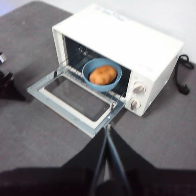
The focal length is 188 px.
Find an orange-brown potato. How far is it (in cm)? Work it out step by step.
Location: (103, 75)
Opposite edges: (90, 75), (116, 75)
Span in pixels = 116 - 90 = 26 px
True span ≈ 8.3 cm
Distance = focal length × true span / span in pixels = 188 × 8.3 / 26 = 60.0 cm
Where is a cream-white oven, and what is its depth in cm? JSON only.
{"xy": [118, 58], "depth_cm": 50.9}
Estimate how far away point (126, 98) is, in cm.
59.3
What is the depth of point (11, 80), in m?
0.610
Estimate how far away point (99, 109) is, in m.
0.649
